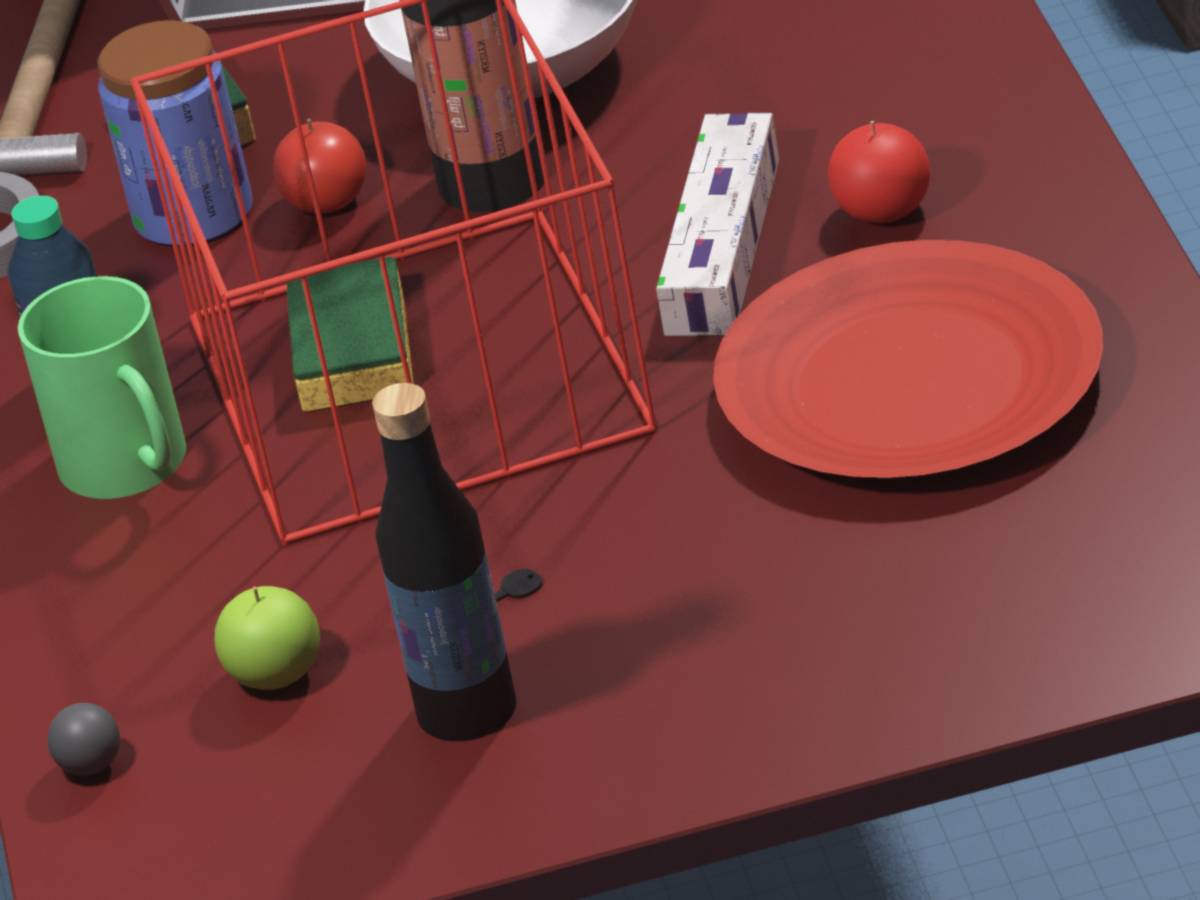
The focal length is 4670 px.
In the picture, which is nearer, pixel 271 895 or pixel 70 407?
pixel 271 895

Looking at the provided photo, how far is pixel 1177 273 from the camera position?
299.4 centimetres

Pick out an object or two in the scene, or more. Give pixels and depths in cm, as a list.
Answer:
- plate (908, 358): 295.9 cm
- jar (178, 126): 312.2 cm

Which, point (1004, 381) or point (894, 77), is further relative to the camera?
point (894, 77)

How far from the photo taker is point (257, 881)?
2667 mm

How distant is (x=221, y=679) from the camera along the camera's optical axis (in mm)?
2814

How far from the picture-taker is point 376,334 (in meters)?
3.016

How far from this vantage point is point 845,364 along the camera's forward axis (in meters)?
2.963

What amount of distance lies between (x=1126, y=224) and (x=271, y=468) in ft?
1.901

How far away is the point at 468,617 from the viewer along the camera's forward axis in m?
2.685

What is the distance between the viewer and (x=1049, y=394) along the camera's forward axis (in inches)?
113.90

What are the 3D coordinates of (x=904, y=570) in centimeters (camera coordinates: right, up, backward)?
(18.3, -7.2, -280.0)

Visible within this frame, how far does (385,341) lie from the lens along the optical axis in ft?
9.870

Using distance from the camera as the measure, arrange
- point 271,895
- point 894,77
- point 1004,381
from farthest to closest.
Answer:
point 894,77, point 1004,381, point 271,895

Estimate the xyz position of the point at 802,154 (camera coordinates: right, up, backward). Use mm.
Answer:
(137, 200, -3163)

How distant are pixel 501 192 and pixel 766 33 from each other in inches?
10.08

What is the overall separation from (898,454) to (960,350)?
0.113 m

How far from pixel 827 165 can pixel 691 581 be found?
43.6 cm
